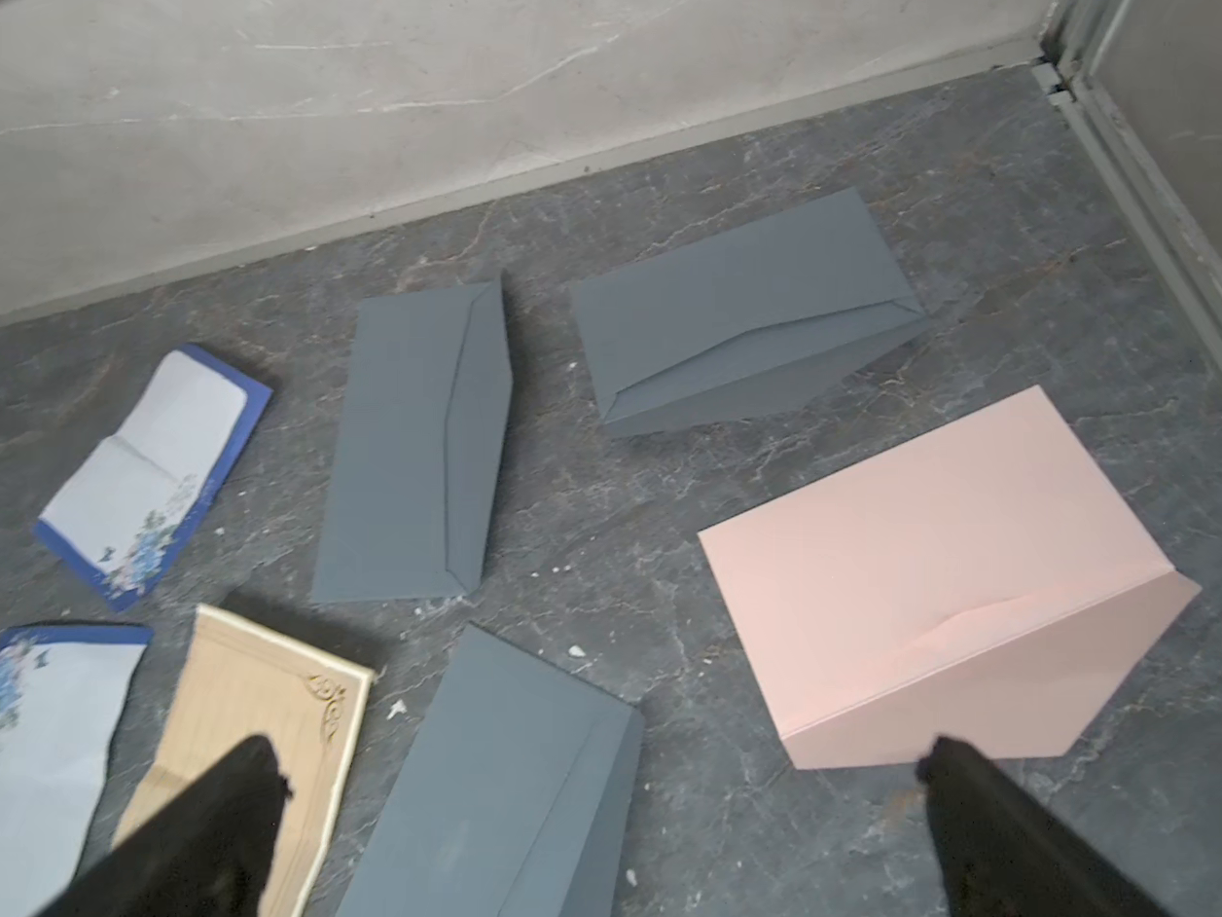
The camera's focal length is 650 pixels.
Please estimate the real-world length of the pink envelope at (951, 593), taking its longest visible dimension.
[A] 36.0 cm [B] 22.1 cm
[B]
